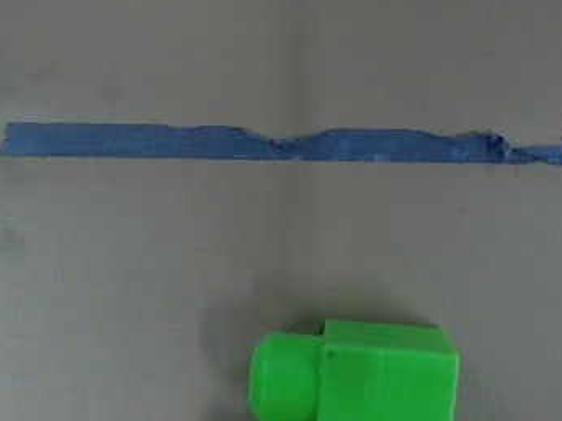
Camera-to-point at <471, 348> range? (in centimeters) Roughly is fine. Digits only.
23
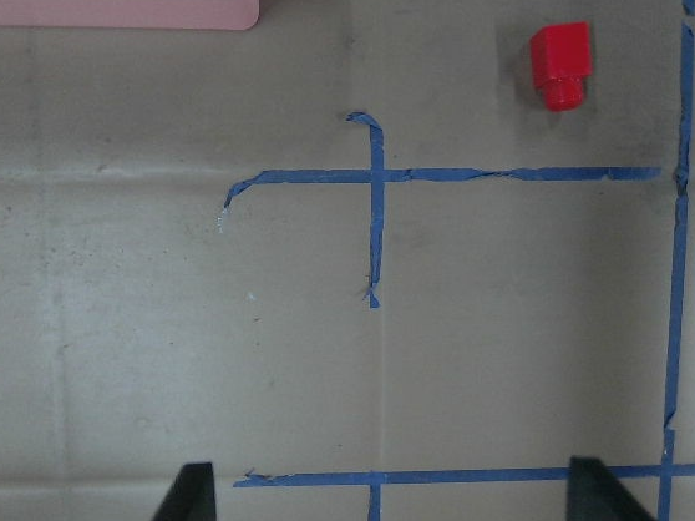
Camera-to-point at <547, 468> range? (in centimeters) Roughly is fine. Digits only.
47
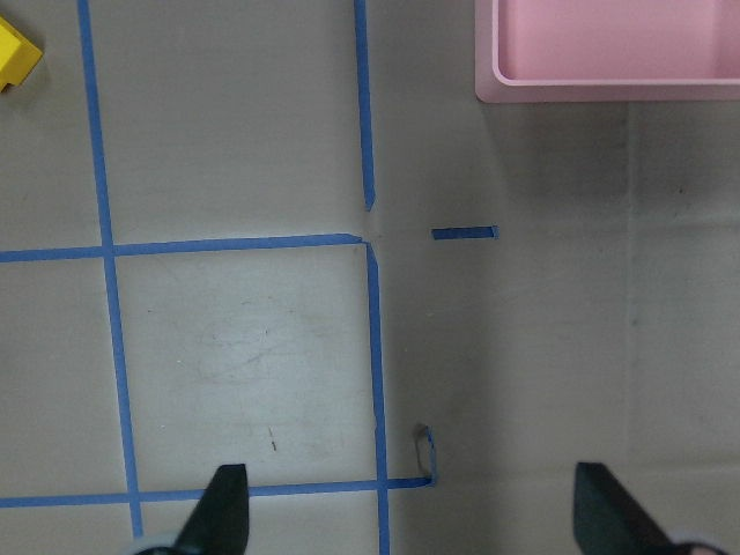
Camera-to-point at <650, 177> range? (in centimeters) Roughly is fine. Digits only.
49
